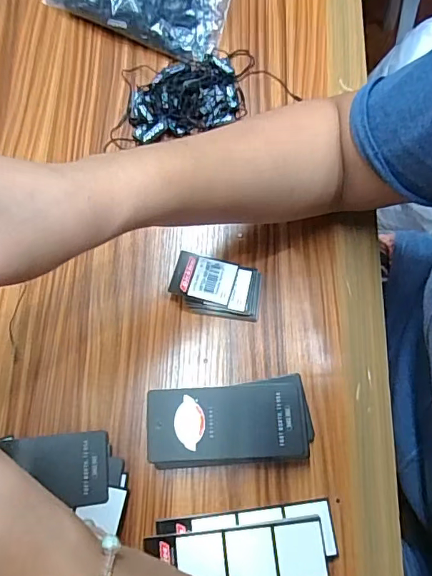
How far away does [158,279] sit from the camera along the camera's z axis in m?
0.387

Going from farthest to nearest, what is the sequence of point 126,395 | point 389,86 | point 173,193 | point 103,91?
point 103,91 > point 126,395 > point 389,86 > point 173,193

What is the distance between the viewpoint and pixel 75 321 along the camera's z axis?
0.381 meters

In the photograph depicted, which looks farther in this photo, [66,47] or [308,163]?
[66,47]

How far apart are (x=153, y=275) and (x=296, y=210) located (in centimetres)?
13.1

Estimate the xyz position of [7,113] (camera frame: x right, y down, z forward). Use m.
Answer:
(-0.198, -0.166, 0.444)

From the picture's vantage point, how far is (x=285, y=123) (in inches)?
11.99

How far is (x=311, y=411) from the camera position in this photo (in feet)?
1.159

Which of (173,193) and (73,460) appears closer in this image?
(173,193)

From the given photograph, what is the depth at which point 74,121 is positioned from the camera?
0.439 metres

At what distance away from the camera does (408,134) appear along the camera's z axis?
268mm

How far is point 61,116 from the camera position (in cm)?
44.0

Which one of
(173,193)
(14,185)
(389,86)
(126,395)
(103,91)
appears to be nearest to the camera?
(14,185)

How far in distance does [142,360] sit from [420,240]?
31.1 cm

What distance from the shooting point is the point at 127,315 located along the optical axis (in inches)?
15.07

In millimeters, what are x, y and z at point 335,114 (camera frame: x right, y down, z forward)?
(82, -118, 319)

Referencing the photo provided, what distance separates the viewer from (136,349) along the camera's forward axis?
1.227ft

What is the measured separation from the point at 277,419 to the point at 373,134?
7.89 inches

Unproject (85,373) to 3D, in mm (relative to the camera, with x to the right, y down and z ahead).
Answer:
(-103, 68, 368)

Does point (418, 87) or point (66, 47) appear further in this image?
point (66, 47)

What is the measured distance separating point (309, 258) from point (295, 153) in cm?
11.8

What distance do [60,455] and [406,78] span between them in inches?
13.13

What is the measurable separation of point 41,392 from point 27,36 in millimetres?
360
